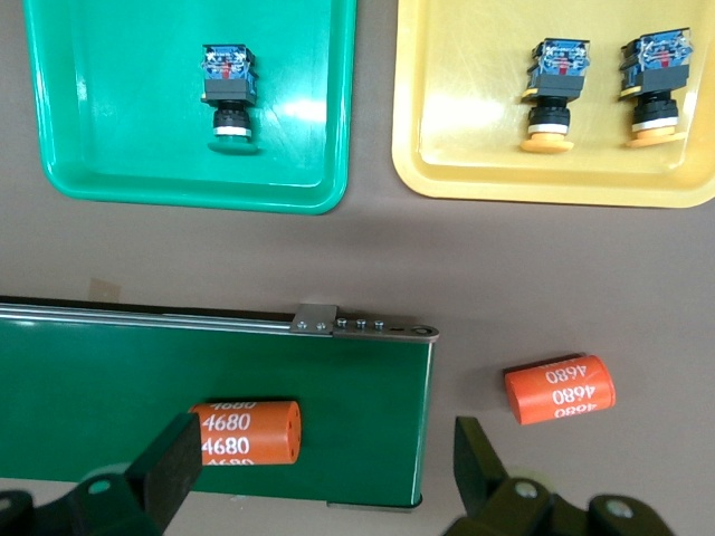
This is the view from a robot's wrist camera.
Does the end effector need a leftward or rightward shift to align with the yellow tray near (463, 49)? The answer is right.
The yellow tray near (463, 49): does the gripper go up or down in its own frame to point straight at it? The gripper should go up.
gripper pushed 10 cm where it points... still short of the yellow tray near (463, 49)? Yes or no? yes
